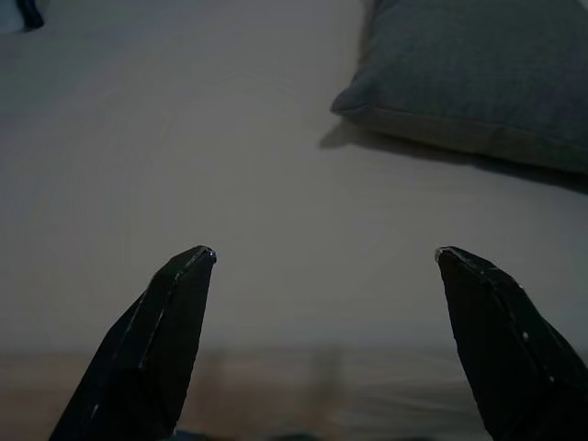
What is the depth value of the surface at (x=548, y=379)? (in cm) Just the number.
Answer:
6.4
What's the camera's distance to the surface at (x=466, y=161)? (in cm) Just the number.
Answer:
39.2
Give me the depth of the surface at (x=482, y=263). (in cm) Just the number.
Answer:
9.4
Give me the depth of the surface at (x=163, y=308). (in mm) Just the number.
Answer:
77
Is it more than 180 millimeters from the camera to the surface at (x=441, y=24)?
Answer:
yep
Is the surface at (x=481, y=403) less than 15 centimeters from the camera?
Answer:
yep
